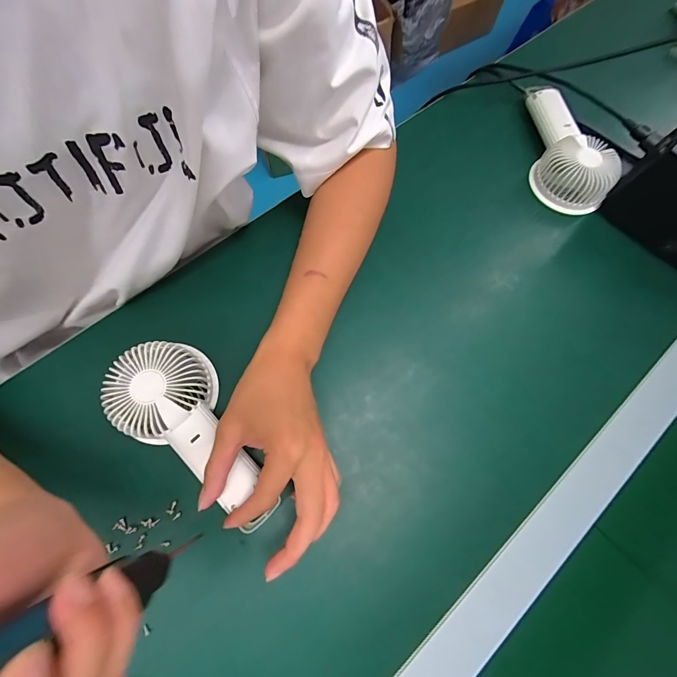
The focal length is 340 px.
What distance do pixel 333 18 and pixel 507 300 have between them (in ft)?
0.975

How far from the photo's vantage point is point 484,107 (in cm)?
46.6

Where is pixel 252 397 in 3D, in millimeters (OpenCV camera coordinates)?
(-66, 45, 264)

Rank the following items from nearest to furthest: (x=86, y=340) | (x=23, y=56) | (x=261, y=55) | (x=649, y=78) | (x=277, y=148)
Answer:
(x=23, y=56) < (x=261, y=55) < (x=277, y=148) < (x=86, y=340) < (x=649, y=78)

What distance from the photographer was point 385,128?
1.033 feet

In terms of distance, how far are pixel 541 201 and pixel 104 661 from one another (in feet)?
1.663

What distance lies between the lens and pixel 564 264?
38.5 centimetres

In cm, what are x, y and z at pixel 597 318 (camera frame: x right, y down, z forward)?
(26.3, -2.1, 34.9)

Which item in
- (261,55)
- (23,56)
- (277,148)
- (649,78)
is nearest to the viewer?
(23,56)

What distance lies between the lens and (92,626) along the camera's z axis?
0.139 metres

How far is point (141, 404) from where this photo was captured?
276mm

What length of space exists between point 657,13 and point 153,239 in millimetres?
874

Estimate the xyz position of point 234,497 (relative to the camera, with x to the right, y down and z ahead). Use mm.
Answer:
(-82, 125, 271)

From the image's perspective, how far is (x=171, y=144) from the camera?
0.815ft

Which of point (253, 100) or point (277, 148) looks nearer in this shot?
point (253, 100)

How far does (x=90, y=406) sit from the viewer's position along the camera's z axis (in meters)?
0.359

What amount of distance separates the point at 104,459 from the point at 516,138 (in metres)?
0.606

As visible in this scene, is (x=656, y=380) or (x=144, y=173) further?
(x=656, y=380)

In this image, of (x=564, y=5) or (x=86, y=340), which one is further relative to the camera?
(x=564, y=5)

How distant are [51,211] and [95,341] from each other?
16.1 cm

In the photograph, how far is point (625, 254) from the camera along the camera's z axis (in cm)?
36.9

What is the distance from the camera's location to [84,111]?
0.675 ft

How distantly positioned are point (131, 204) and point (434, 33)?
1.629 meters
